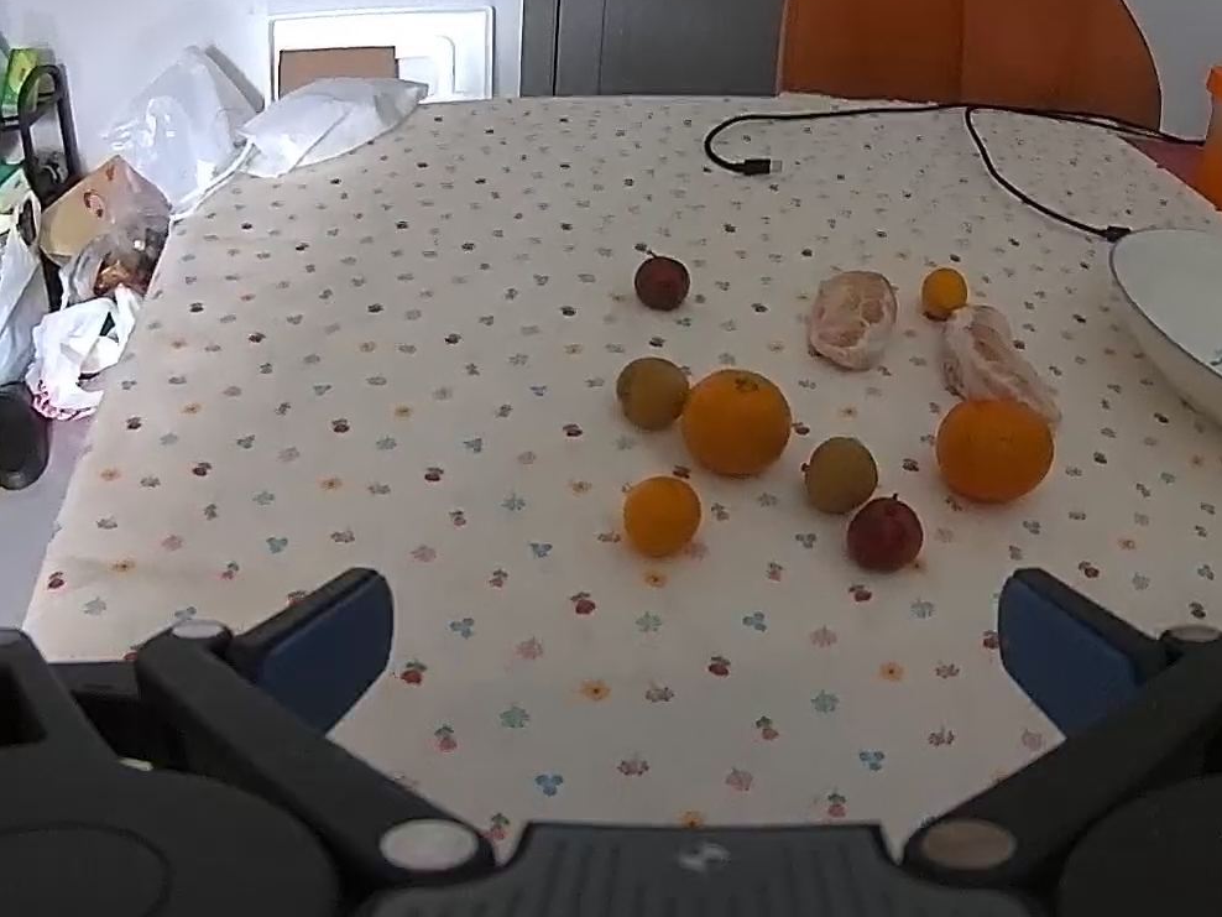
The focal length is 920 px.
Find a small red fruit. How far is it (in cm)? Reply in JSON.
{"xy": [886, 531], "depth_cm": 29.4}
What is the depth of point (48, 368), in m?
1.332
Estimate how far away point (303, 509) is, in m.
0.293
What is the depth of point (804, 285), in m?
0.459
